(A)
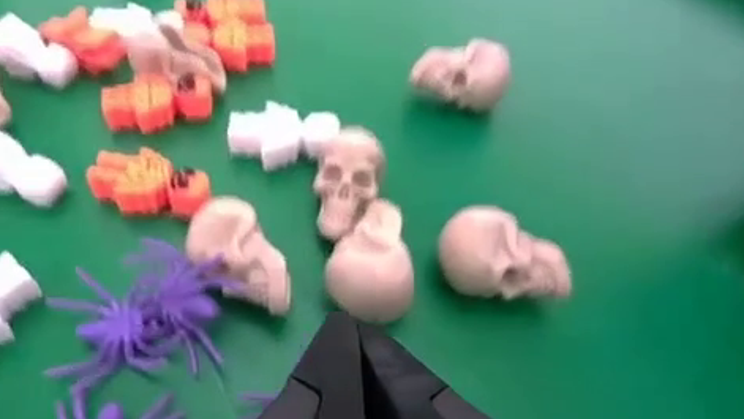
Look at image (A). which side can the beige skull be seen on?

Left

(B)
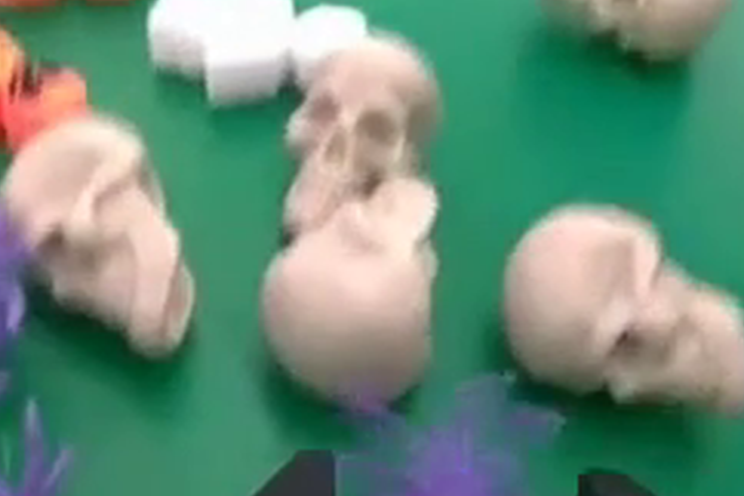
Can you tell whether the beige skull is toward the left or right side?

Left

